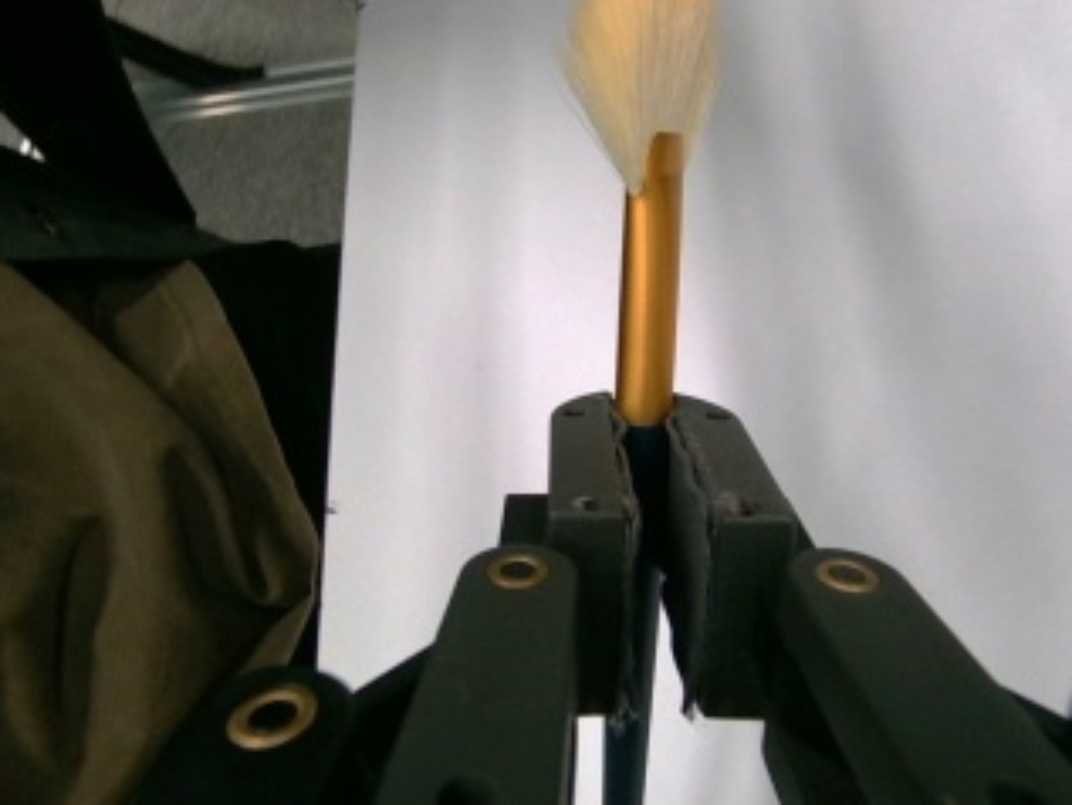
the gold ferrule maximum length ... 35 mm
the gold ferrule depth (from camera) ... 89 mm
